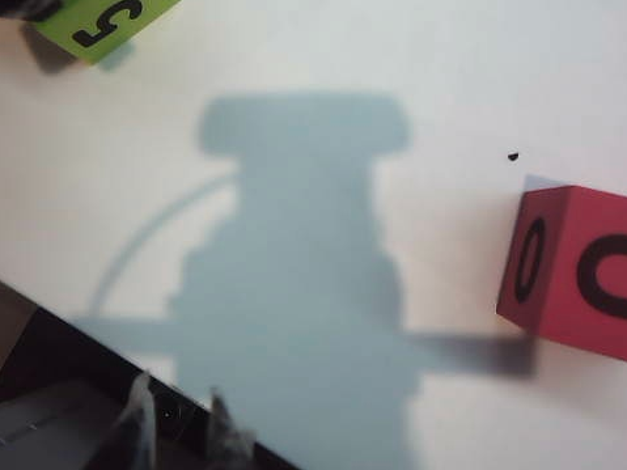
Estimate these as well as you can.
Q1. Picture the gripper moving 0.2 m forward the way it points: would its fingertips end up past the red block at x=572, y=286?
A1. Yes

Q2. Toward which side edge of the image should the red block at x=572, y=286 be moved to line up with the gripper?
A2. Left

